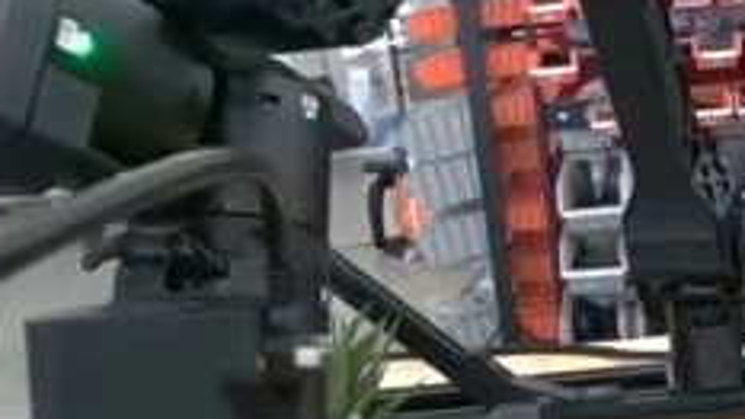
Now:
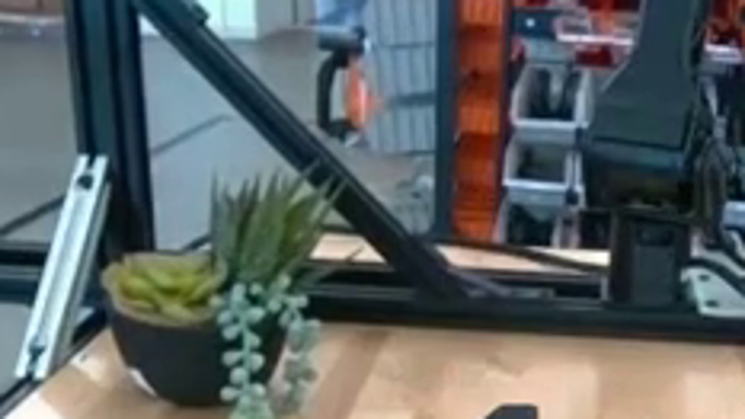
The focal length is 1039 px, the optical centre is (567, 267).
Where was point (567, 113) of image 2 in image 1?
[613, 198]
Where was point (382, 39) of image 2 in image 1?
[423, 155]
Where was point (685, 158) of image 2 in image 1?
[726, 236]
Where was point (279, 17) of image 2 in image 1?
hidden
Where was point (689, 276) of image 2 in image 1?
out of view
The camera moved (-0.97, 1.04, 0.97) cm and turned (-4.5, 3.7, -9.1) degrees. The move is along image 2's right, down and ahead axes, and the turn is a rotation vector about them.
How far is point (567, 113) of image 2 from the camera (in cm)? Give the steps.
Same point in image 1: (613, 198)
Lens distortion: small
With the camera's turn undone = (613, 198) rotated by (4.5, -3.7, 9.1) degrees = (563, 119)
Disparity in y = 119 - 113 = 6 px, too small to triangulate
Estimated depth ≈ 220.9 cm
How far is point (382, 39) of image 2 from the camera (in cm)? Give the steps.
Same point in image 1: (423, 155)
Lens distortion: small
With the camera's turn undone = (423, 155) rotated by (4.5, -3.7, 9.1) degrees = (379, 43)
Disparity in y = 43 - 39 = 4 px, too small to triangulate
Estimated depth ≈ 265.5 cm
